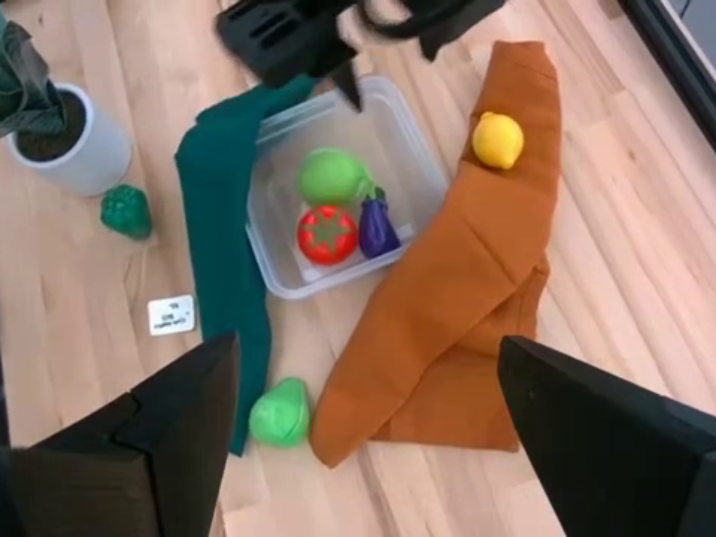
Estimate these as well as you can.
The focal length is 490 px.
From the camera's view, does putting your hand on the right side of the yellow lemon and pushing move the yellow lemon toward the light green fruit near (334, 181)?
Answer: yes
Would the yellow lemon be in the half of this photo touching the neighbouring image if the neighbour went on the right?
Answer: yes
